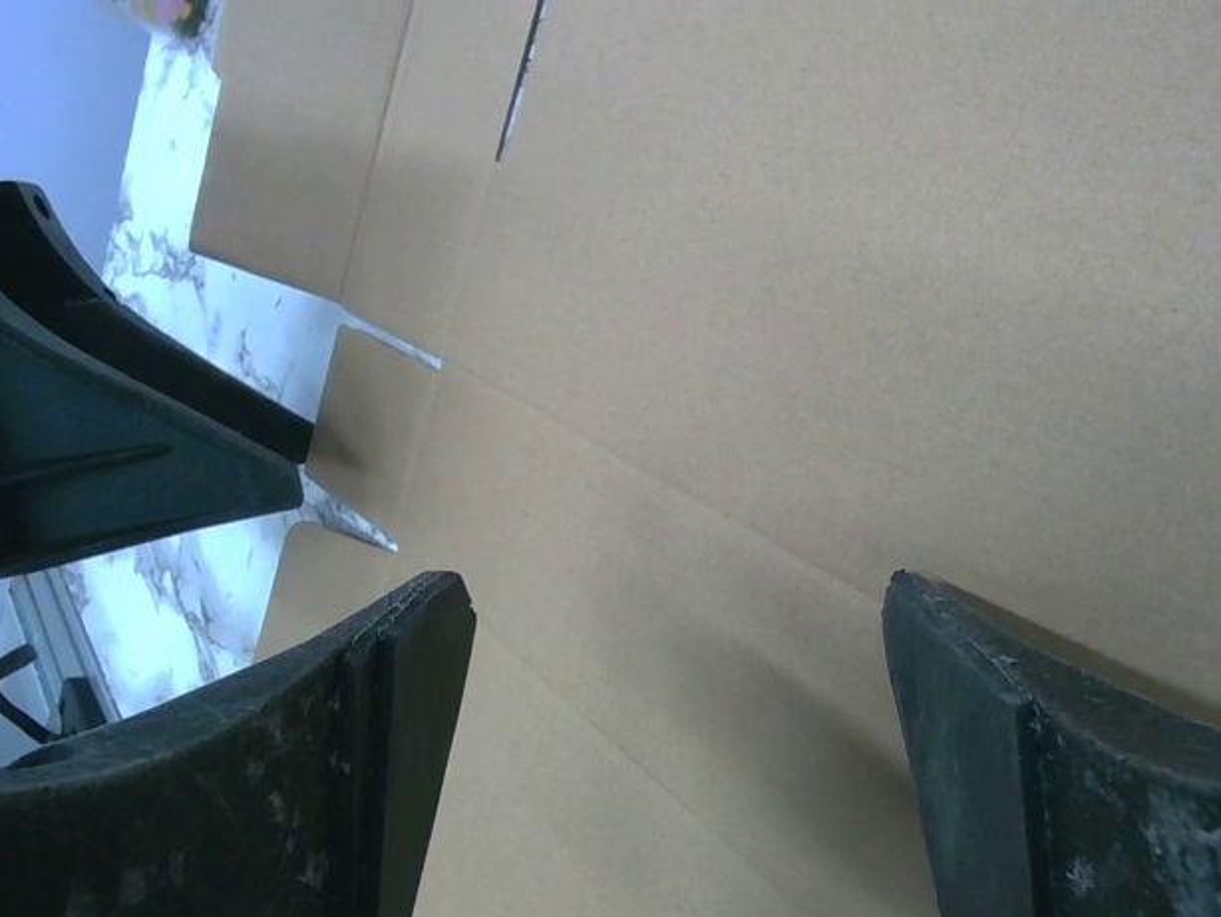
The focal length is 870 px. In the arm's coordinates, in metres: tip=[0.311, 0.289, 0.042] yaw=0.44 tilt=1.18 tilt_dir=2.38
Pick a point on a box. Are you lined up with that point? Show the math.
Box: at (1013, 297)
Spot straight below the gripper: (777, 595)
Gap right in the image ≈ 0.052 m
Gap up in the image ≈ 0.049 m
Image right, in the arm's axes = (cos(yaw), sin(yaw)) = (cos(0.44), sin(0.44)) = (0.905, 0.426)
Image up, in the arm's axes = (-sin(yaw), cos(yaw)) = (-0.426, 0.905)
Move = gap right × image right + gap up × image up = 0.052 × (0.905, 0.426) + 0.049 × (-0.426, 0.905) = (0.026, 0.066) m
New position = tip + move = (0.311, 0.289) + (0.026, 0.066) = (0.337, 0.355) m
Distance to move = √(0.026² + 0.066²) = 0.071 m
Lined up (within 0.02 m)? 0.071 ≥ 0.02, so no
